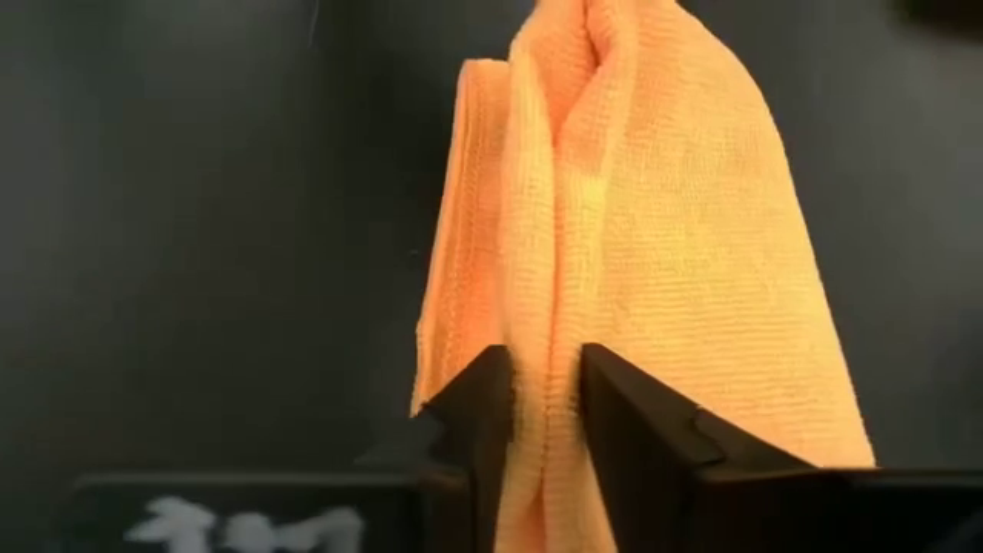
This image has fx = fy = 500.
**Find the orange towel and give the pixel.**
(541, 332)

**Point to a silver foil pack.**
can't see any silver foil pack

